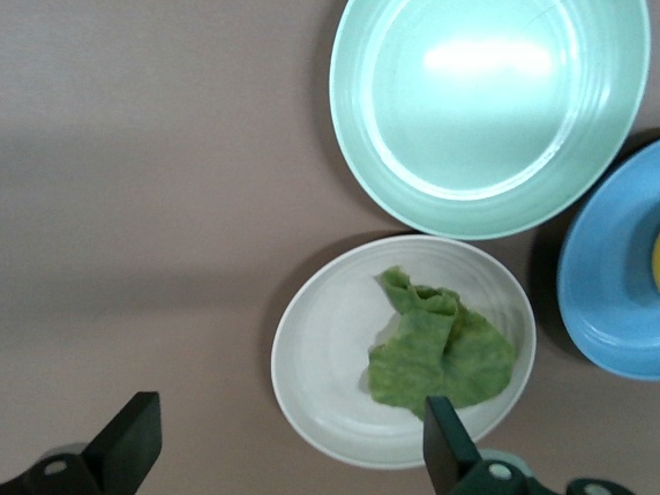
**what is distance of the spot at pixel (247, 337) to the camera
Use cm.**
around 34.2 centimetres

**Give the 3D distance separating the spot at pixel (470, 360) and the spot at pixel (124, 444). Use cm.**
around 26.8 centimetres

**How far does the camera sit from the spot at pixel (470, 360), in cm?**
around 33.4 centimetres

